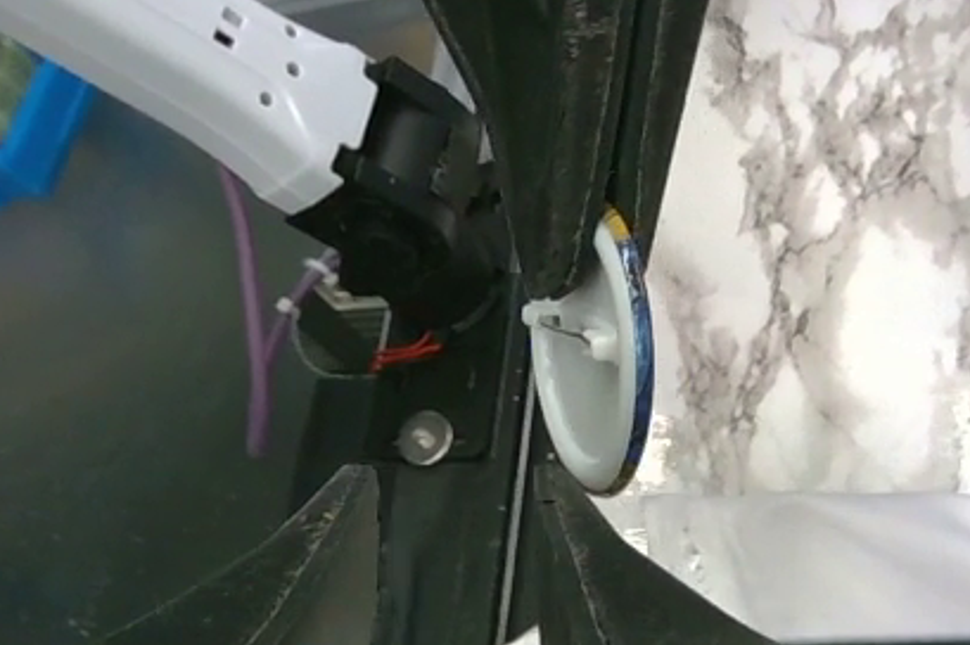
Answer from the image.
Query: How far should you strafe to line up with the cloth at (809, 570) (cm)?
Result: right by 9.5 cm
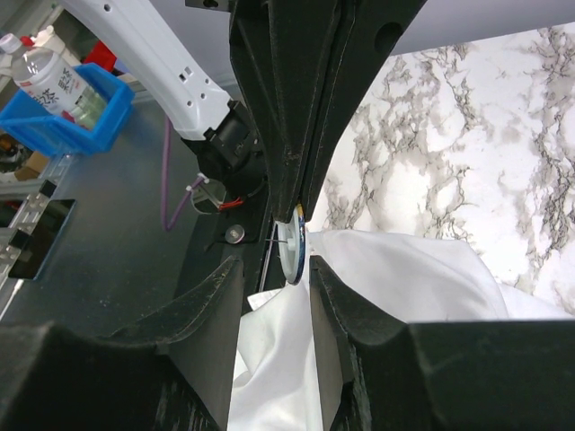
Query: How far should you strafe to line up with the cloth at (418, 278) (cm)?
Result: right by 11.0 cm
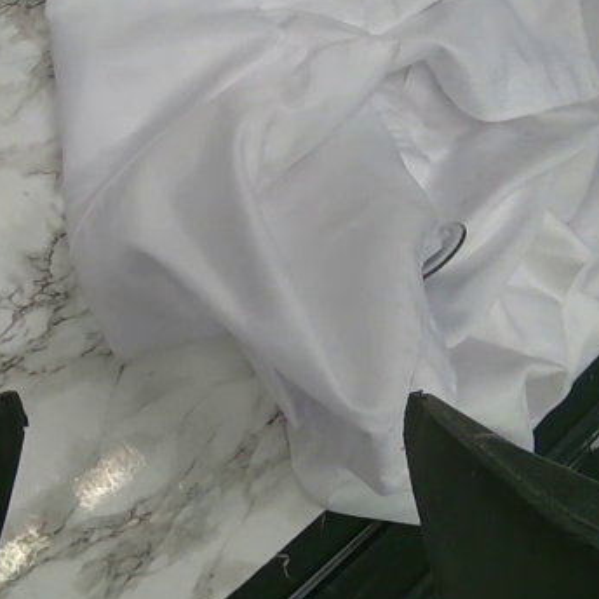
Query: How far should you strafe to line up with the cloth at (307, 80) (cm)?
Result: right by 3.9 cm
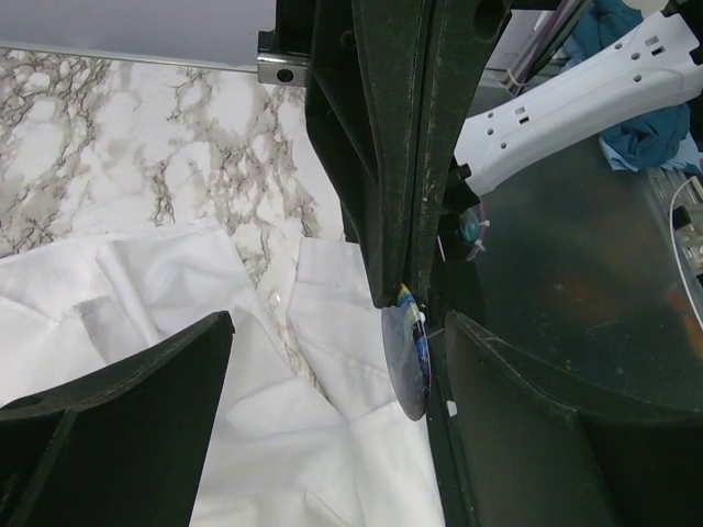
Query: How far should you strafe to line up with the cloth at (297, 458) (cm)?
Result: left by 3.8 cm
